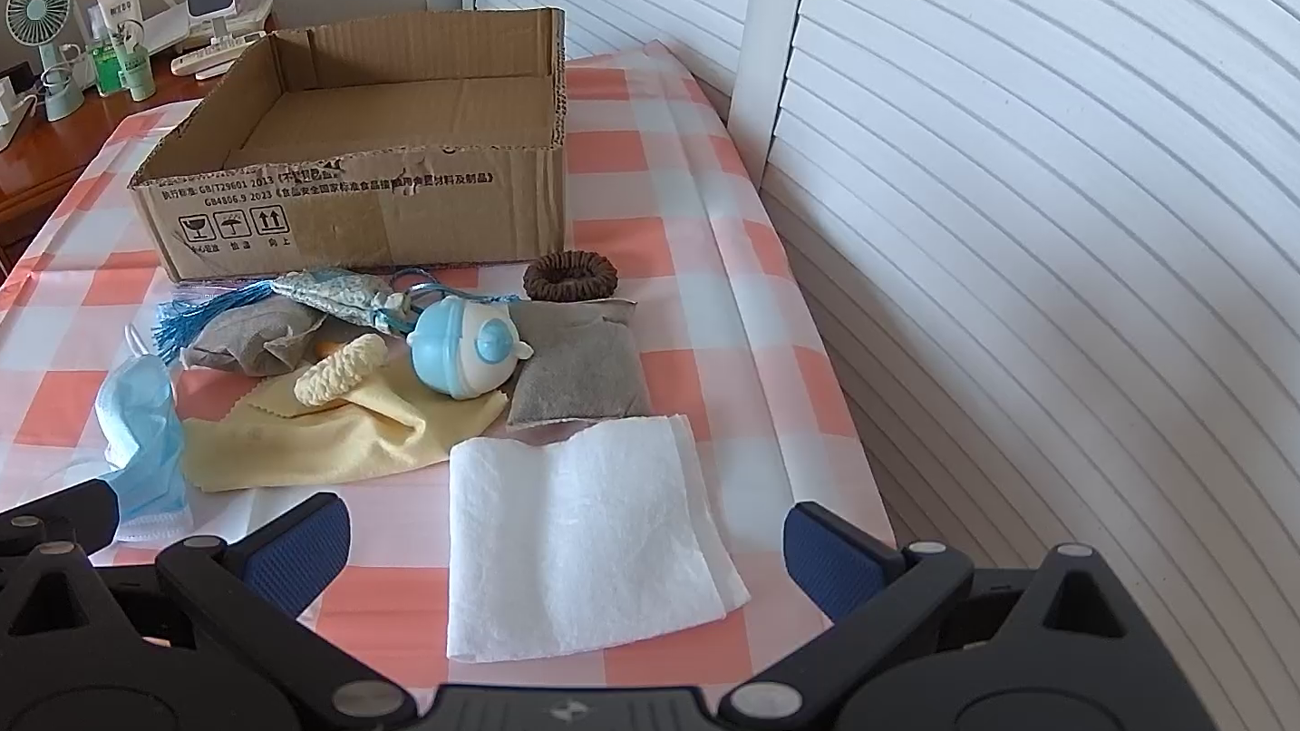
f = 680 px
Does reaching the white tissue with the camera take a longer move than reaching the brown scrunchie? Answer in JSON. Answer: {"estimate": "no"}
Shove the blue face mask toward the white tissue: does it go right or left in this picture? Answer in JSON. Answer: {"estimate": "right"}
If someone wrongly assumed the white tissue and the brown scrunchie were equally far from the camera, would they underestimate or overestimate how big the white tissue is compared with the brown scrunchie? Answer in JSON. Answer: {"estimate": "overestimate"}
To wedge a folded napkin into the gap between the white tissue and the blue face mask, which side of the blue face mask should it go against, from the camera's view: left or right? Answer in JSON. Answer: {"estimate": "right"}
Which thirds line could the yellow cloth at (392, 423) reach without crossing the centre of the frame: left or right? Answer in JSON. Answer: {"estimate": "left"}
